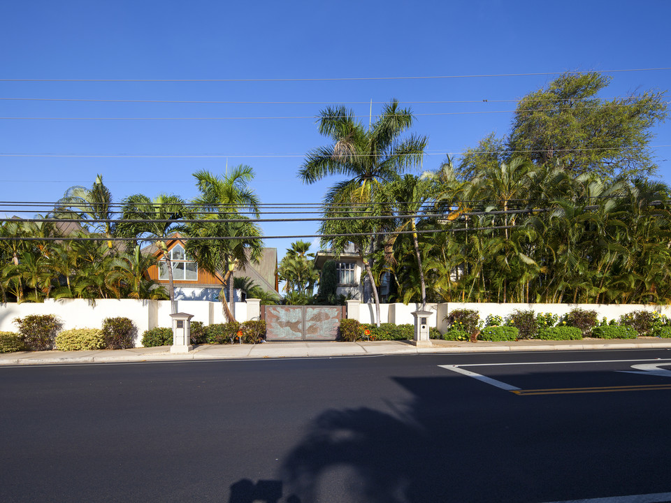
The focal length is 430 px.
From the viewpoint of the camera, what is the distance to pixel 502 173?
18.4 m

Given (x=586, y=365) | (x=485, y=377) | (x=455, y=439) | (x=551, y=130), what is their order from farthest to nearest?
(x=551, y=130)
(x=586, y=365)
(x=485, y=377)
(x=455, y=439)

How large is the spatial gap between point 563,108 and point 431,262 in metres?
15.3

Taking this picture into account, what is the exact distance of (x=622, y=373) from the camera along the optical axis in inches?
412

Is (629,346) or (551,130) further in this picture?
(551,130)

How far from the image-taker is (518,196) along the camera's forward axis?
19156 millimetres

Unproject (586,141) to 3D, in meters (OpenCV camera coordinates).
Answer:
(14.71, -6.44, 25.20)

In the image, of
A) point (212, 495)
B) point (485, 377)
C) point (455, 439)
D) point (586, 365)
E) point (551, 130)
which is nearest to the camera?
point (212, 495)

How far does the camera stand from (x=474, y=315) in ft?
58.6

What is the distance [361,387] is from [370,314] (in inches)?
454

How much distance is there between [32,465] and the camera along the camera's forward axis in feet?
16.4

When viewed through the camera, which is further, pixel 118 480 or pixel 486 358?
pixel 486 358

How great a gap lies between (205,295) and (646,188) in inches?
991

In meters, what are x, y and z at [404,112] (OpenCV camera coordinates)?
(3.10, -6.28, 19.41)

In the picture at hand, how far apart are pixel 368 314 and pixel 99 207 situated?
40.6ft

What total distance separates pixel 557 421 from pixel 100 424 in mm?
6893

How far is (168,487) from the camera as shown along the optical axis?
439 cm

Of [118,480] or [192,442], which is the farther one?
[192,442]

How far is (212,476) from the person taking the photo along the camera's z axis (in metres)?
4.63

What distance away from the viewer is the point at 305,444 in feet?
18.2

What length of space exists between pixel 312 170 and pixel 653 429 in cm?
1602

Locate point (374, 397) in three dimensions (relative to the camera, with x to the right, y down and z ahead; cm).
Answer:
(72, 270, 798)

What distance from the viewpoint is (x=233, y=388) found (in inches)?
355
